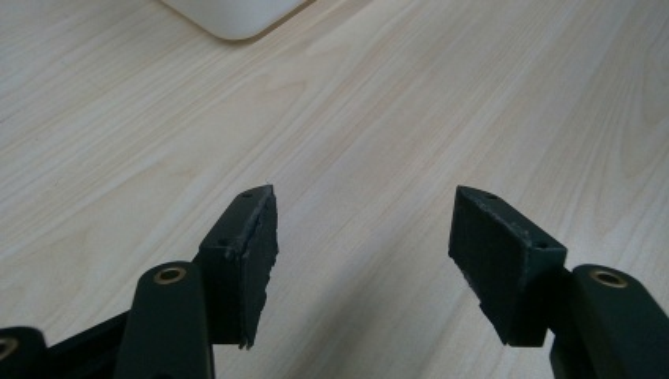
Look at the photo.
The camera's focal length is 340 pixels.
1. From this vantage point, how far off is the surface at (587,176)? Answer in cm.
Roughly 17.1 cm.
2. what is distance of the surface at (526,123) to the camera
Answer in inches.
Roughly 7.3 in.
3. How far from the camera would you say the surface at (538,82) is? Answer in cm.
Roughly 20.1 cm.
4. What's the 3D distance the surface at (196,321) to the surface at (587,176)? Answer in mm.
Roughly 191 mm.
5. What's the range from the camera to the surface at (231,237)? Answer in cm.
Roughly 7.2 cm.
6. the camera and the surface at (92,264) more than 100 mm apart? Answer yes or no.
Yes.
